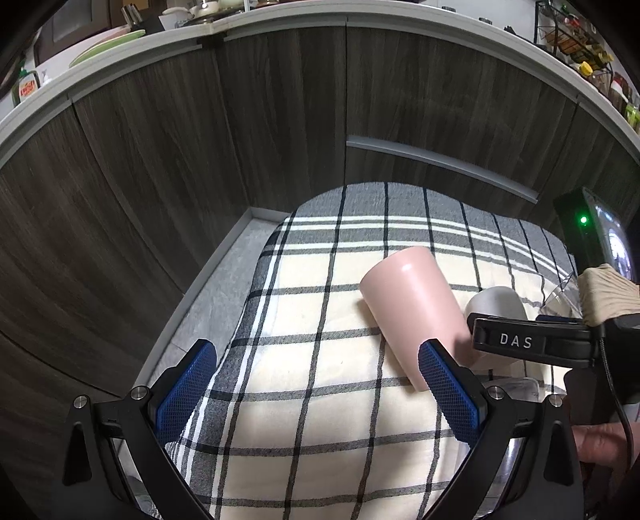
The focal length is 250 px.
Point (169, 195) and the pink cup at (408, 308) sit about 637 mm from each other.
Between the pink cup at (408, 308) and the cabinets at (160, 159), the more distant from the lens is the cabinets.
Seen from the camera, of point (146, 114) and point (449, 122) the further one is point (449, 122).
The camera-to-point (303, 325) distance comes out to 230 mm.
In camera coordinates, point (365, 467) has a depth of 149 mm.
